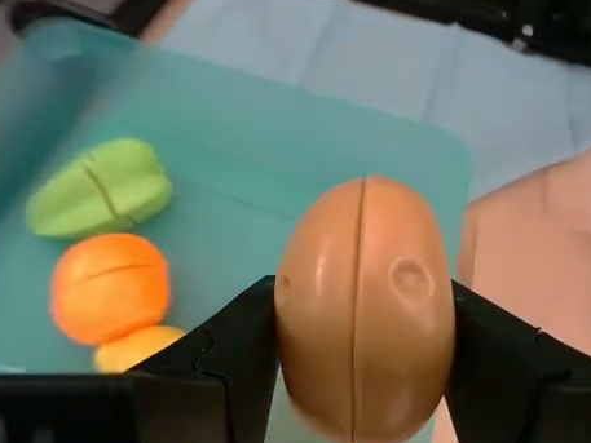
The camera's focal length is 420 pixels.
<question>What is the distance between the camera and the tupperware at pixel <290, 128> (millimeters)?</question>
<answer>259 mm</answer>
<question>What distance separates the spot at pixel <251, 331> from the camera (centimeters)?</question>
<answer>7.5 cm</answer>
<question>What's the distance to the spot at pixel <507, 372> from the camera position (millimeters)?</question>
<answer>66 mm</answer>
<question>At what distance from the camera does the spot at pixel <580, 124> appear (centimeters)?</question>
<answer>31.8 cm</answer>
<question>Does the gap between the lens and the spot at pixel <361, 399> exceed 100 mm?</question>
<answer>Nope</answer>
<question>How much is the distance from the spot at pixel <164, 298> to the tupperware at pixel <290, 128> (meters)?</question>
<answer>0.125 m</answer>
